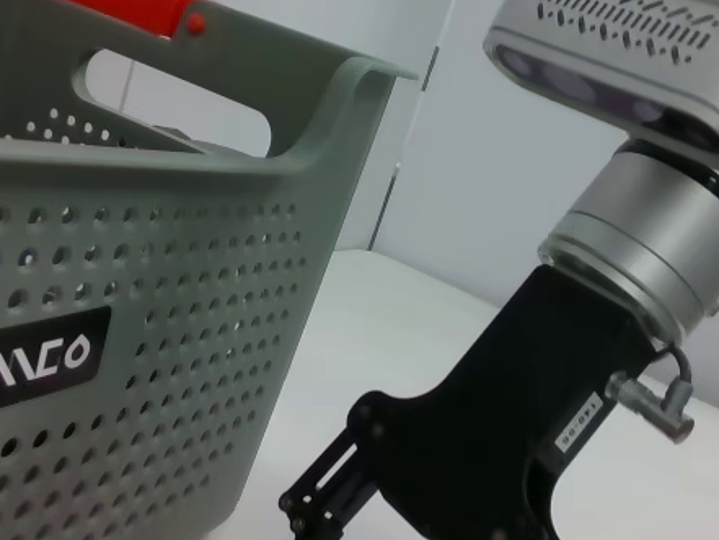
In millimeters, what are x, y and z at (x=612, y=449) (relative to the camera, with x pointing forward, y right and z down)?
(651, 163, 116)

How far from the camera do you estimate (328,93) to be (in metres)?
0.314

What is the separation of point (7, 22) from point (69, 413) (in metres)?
0.271

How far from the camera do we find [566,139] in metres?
0.895

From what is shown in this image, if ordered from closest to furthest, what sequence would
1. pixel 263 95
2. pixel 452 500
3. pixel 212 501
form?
pixel 452 500 → pixel 212 501 → pixel 263 95

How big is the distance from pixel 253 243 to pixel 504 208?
634mm

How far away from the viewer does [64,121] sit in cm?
46.7

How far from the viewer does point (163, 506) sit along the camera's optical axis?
1.088 feet

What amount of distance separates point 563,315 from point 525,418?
0.115ft

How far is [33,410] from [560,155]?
711 mm

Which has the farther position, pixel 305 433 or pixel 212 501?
pixel 305 433

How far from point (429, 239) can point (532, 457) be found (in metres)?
0.658

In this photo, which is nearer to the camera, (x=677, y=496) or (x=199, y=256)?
(x=199, y=256)

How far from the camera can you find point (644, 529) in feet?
1.793

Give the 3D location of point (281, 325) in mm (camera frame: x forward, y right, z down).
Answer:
(357, -28, 20)

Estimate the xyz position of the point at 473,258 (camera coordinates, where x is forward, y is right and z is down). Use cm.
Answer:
(93.9, 10.8, -1.1)

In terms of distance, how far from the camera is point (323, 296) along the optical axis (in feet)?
2.540

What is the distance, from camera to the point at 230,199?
29.0cm

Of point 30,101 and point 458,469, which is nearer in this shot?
point 458,469

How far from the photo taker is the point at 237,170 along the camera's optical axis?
0.890ft

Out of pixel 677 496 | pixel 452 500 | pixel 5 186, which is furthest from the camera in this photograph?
pixel 677 496

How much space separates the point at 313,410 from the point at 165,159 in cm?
32.4

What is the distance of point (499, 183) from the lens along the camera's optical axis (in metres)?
0.923
